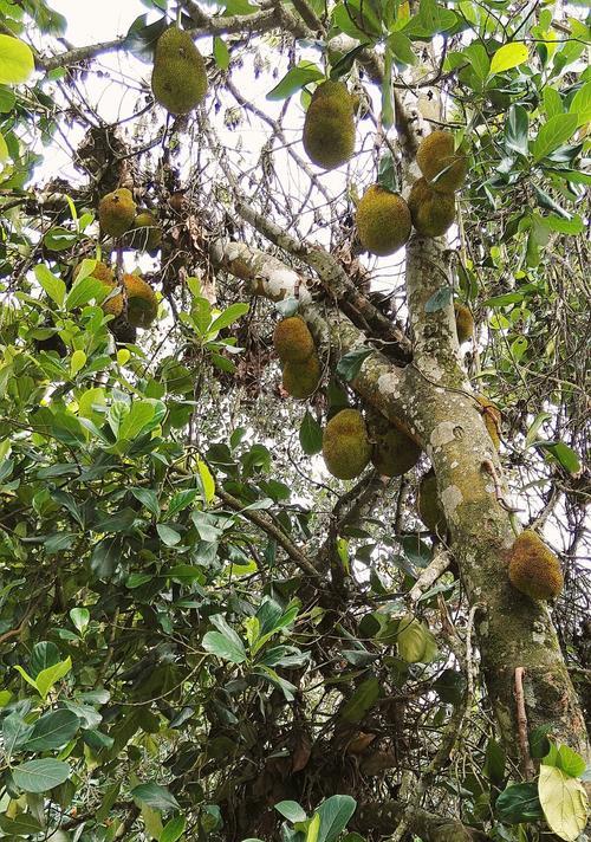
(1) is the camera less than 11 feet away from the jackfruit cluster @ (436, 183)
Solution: No
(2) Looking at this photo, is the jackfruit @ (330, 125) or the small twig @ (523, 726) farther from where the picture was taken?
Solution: The jackfruit
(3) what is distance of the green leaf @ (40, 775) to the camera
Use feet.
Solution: 9.6 feet
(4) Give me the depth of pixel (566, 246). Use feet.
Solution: 17.0 feet
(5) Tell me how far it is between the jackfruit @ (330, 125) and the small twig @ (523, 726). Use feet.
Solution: 8.1 feet
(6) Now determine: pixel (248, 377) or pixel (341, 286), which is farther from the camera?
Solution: Pixel (248, 377)
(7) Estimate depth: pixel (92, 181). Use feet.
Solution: 18.4 feet
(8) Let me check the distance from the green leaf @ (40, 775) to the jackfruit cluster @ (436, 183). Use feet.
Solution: 8.5 feet
